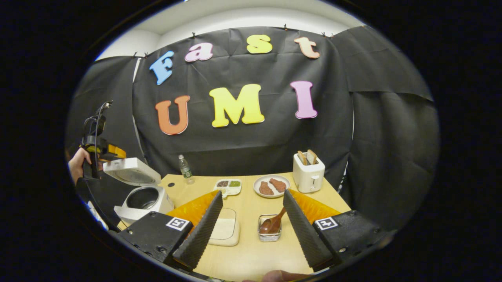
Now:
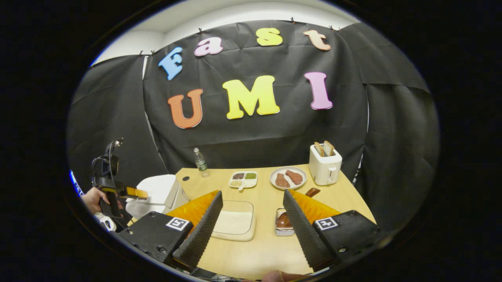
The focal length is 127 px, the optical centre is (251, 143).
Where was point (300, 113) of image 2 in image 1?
[285, 122]
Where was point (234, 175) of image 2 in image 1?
[218, 182]
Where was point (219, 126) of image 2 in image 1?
[204, 134]
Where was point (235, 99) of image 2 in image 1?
[220, 107]
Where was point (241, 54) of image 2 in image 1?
[230, 61]
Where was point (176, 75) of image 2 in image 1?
[165, 79]
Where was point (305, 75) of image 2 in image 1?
[291, 84]
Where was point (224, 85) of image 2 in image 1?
[211, 93]
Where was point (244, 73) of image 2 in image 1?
[231, 80]
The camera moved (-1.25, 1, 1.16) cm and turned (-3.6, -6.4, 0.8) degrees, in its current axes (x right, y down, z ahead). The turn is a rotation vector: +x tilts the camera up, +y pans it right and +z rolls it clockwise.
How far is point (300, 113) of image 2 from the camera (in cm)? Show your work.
Match in image 1: (285, 122)
Lens distortion: too large to triangulate
Depth by eye ≈ 78.5 cm
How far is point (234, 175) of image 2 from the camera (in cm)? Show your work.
Match in image 1: (218, 182)
Lens distortion: too large to triangulate
Depth by eye ≈ 75.2 cm
